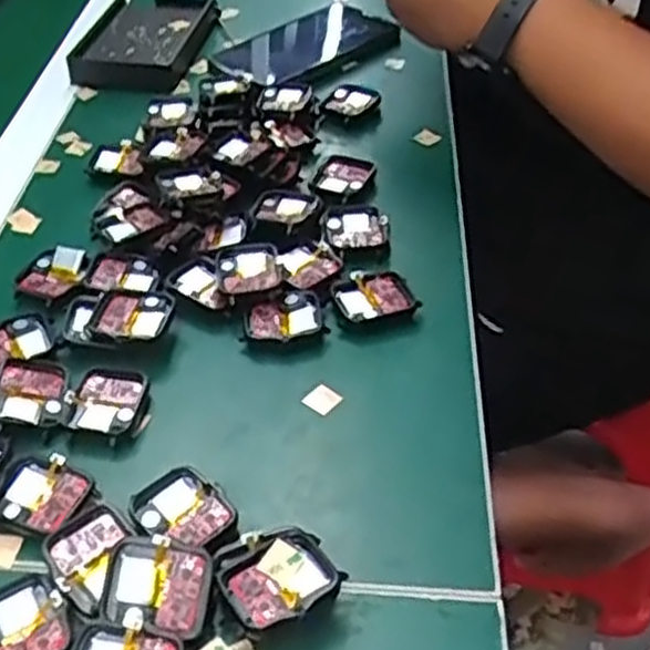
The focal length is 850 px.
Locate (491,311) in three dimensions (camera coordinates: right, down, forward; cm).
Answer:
(14.1, -1.1, 73.4)

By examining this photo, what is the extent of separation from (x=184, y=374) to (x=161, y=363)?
15mm

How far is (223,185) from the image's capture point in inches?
20.99

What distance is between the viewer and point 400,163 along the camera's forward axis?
590 millimetres

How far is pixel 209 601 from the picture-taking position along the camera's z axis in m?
0.336

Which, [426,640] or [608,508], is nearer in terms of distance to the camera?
[426,640]

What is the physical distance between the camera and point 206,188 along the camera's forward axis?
53.0 centimetres

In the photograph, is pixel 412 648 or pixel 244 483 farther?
pixel 244 483

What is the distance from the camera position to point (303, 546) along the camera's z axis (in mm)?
349

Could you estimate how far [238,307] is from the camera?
46.6 centimetres

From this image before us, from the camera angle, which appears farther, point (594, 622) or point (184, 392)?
point (594, 622)

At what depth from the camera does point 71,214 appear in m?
0.540

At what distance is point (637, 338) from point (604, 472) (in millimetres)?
263

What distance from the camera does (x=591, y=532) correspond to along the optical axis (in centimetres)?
92.5

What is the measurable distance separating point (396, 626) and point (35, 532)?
16.2 cm

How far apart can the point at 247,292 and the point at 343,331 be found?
0.188ft

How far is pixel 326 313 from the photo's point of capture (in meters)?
0.468

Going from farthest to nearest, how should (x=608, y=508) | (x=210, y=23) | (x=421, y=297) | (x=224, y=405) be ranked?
(x=608, y=508)
(x=210, y=23)
(x=421, y=297)
(x=224, y=405)

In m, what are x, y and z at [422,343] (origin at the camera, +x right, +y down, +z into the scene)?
(0.053, 0.010, 0.466)

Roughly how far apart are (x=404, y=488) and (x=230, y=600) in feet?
0.341

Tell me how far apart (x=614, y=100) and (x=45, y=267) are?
361 mm

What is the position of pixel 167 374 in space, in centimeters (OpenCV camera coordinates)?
(-8.4, 2.7, 44.9)

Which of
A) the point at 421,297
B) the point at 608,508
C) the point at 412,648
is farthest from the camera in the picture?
the point at 608,508
